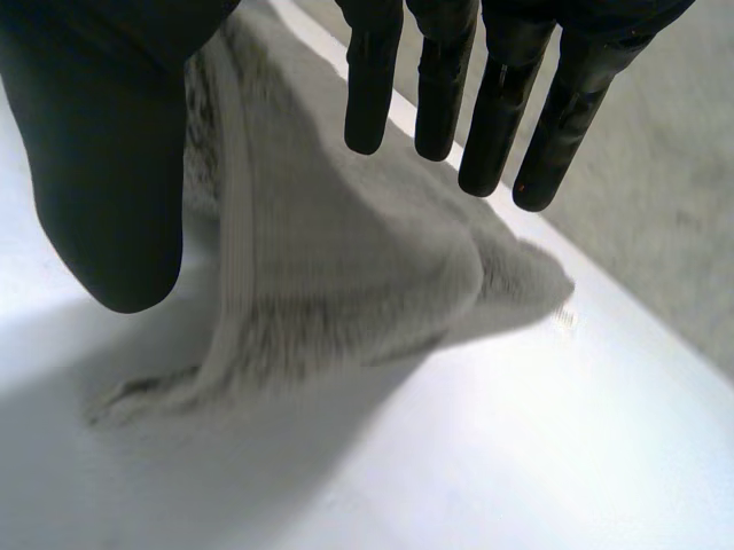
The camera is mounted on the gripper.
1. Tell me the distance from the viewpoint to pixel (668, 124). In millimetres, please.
512 millimetres
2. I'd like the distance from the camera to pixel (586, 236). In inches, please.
22.9 inches
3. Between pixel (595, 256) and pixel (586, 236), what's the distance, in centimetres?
2.8 centimetres
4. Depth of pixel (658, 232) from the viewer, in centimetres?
54.3 centimetres
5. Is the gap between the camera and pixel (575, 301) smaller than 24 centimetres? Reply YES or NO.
NO
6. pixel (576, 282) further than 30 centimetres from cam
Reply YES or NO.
YES
